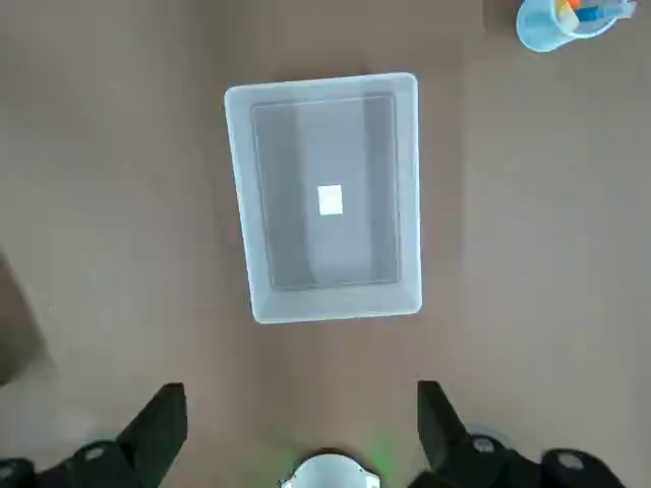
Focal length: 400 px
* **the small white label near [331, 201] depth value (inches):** 24.1
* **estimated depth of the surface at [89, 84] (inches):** 22.5
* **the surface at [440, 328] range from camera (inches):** 26.0
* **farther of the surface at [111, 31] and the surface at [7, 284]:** surface at [7, 284]
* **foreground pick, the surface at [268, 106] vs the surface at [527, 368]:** surface at [268, 106]
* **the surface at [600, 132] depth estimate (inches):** 22.7
